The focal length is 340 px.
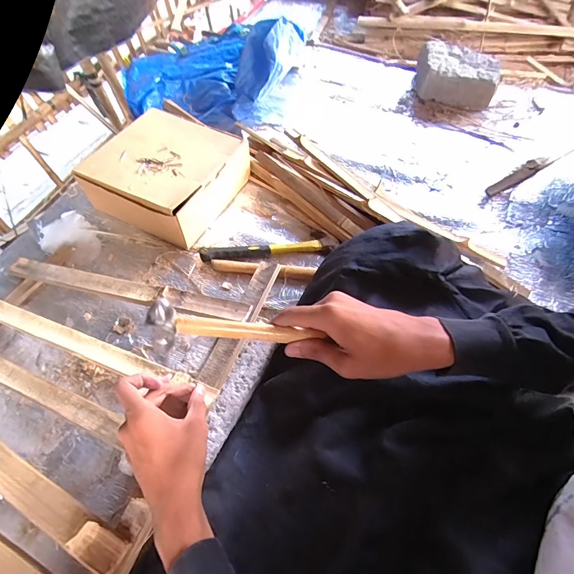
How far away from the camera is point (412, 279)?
1.485 ft

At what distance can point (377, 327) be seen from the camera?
32.1 centimetres

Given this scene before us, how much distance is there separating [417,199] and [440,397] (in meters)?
0.518

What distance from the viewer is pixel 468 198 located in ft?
2.479

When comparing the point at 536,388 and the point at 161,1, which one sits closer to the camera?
the point at 536,388

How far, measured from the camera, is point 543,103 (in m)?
0.909

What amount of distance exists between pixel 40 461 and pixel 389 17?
1.392 m

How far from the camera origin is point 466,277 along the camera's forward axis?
0.458 m

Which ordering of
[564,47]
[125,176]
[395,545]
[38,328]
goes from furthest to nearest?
[564,47]
[125,176]
[38,328]
[395,545]

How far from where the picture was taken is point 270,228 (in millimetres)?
742

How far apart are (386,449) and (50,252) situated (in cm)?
72.4

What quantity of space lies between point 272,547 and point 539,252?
705 mm

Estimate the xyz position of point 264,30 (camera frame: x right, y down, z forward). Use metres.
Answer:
(-0.058, -0.664, 0.893)

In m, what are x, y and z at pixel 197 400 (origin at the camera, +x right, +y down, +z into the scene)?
(-0.106, 0.136, 0.410)

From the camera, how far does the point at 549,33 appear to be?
102.0 cm

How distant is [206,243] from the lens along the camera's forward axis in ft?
2.373

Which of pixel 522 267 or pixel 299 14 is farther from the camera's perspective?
pixel 299 14

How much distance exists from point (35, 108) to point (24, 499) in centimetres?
133.6

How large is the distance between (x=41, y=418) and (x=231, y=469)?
1.065 ft

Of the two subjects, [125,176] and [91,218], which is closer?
[125,176]

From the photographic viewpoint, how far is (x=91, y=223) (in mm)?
737

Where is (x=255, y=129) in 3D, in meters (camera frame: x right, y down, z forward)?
(-0.083, -0.410, 0.898)

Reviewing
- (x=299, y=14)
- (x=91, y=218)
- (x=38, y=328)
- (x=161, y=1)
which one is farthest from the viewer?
(x=161, y=1)
